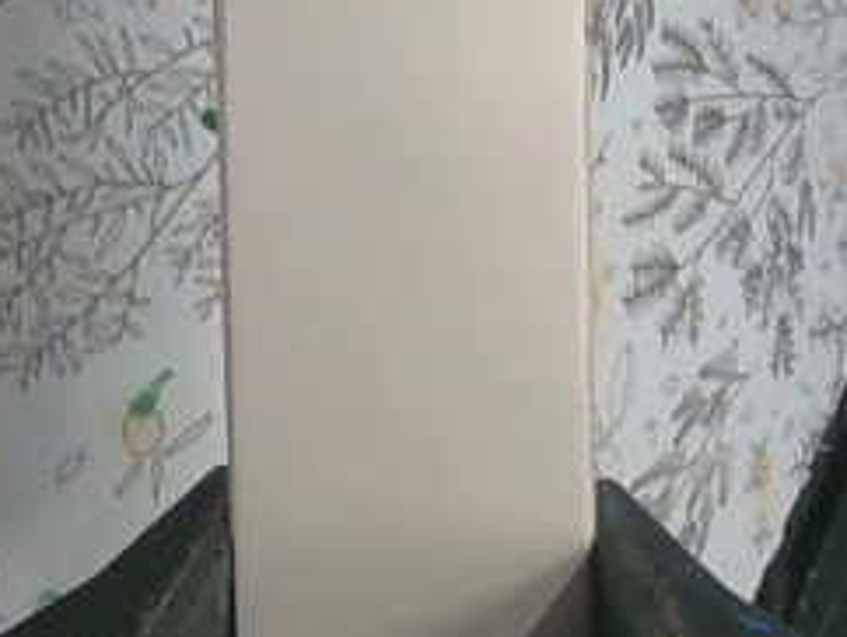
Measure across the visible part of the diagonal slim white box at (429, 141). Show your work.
True span ≈ 3.1 cm
Opposite edges: (222, 145), (586, 139)
Apparent span = √((586 - 222)² + (145 - 139)²) = 364 px
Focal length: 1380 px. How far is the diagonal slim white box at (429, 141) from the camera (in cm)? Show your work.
Depth = focal length × true span / apparent span = 1380 × 3.1 / 364 = 11.8 cm
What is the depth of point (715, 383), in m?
0.357
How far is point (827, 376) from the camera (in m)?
0.401
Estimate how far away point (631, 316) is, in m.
0.331
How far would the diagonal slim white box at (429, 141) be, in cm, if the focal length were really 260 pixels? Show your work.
Depth = focal length × true span / apparent span = 260 × 3.1 / 364 = 2.2 cm
